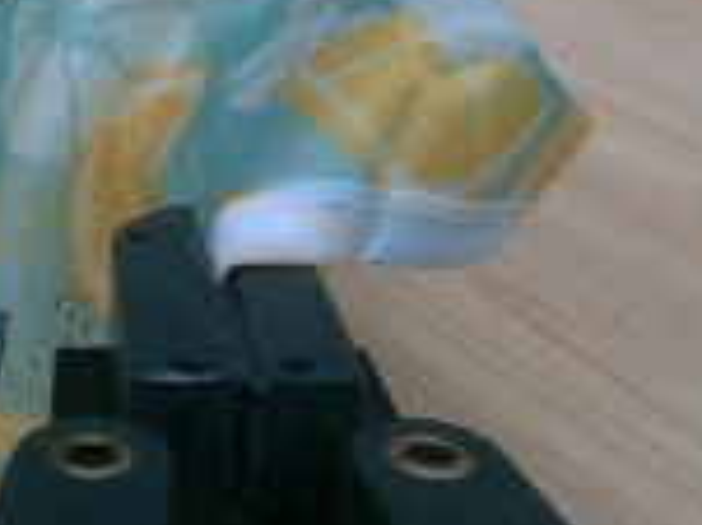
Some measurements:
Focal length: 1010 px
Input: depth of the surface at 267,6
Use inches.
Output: approx. 6 inches
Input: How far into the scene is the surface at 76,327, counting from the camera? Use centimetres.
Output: approx. 17 centimetres
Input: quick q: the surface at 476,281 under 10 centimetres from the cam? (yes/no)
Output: no
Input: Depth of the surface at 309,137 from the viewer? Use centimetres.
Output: approx. 13 centimetres
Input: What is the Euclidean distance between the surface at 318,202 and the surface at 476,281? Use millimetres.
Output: approx. 112 millimetres
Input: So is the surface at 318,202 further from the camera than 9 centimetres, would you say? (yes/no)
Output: yes
